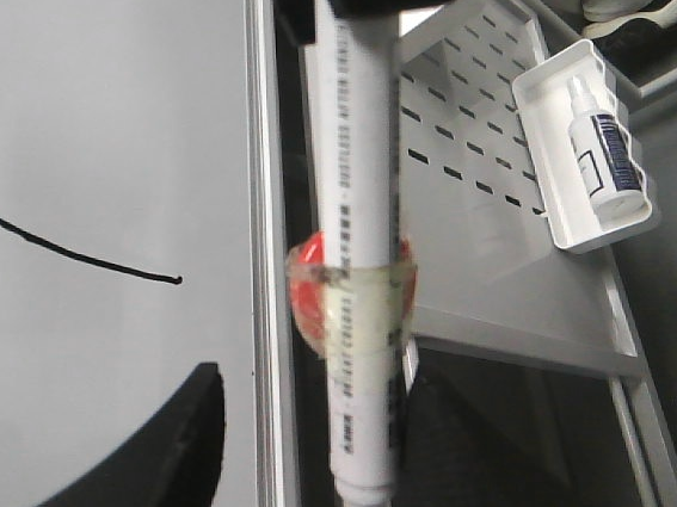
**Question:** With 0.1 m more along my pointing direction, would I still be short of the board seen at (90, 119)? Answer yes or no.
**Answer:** yes

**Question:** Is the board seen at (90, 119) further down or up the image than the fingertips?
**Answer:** The board seen at (90, 119) is further up in the image.

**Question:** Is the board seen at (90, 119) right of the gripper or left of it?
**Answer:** With respect to the fingers, the board seen at (90, 119) is located on the left.

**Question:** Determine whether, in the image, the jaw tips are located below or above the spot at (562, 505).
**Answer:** In the image, the jaw tips are above the spot at (562, 505).

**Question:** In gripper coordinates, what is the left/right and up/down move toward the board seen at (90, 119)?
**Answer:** To center the board seen at (90, 119) on the tool axis, the gripper moves 0.094 m left and 0.031 m up.

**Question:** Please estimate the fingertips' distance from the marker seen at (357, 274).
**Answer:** Distance from the claw tips to the marker seen at (357, 274) is estimated at 0.034 m.

